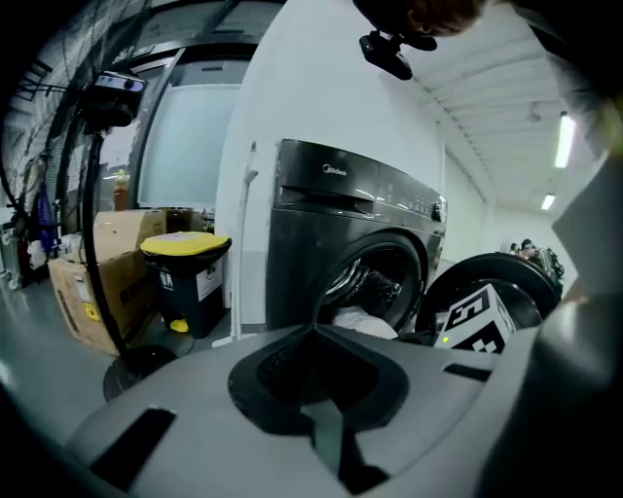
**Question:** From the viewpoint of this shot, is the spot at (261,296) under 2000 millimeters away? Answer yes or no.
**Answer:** Yes.

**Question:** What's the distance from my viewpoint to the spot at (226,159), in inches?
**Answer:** Around 29.4 inches.

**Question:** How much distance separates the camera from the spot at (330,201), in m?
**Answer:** Around 0.264 meters.

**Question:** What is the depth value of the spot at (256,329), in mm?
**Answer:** Around 824 millimeters.

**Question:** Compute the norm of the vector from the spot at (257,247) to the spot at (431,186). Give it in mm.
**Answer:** Around 1955 millimeters.

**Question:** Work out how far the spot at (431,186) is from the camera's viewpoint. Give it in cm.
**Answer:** Around 135.8 centimeters.

